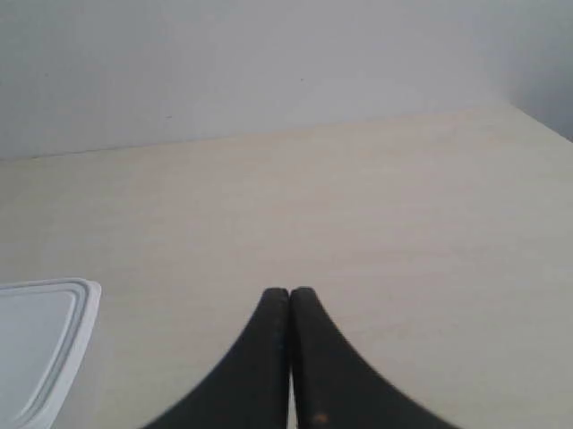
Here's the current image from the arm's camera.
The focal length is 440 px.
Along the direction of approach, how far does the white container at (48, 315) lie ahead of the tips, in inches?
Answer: 5.8 in
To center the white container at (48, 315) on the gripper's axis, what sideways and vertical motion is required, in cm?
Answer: left: 15.5 cm; down: 10.0 cm
